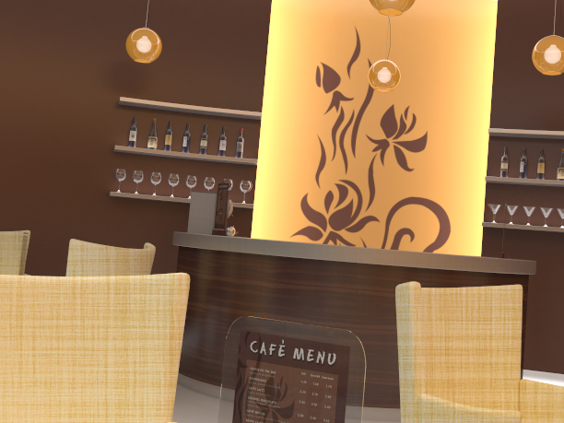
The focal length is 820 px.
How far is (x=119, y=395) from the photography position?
1965mm

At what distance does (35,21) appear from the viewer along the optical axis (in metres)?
7.49

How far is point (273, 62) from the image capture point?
874cm

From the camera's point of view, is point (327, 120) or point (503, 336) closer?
point (503, 336)

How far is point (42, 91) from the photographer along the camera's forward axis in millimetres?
7525

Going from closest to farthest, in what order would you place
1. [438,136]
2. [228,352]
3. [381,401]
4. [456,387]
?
[228,352], [456,387], [381,401], [438,136]

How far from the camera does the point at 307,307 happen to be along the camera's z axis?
534 cm

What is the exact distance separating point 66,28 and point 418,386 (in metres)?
6.03

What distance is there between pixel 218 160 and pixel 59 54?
1.74 m

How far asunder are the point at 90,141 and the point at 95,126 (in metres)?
0.14

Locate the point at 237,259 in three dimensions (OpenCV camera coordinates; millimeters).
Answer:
(-301, 324, 5604)

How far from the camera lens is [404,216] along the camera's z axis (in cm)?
847

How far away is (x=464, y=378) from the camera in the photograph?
9.74 feet

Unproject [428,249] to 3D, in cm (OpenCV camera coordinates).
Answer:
(152, 39, 843)

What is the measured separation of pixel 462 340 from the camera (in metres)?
2.98

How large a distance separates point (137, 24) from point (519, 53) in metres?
3.64

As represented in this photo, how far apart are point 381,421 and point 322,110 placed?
13.6 feet

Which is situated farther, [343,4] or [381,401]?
[343,4]

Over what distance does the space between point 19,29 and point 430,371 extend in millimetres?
5819

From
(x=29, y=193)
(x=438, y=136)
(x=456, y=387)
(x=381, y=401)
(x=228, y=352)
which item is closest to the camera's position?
(x=228, y=352)

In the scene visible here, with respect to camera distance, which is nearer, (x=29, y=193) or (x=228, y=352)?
(x=228, y=352)

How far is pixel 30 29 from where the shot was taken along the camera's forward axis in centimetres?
748

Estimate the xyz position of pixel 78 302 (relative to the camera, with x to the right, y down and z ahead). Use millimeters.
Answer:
(-482, 216, 1990)
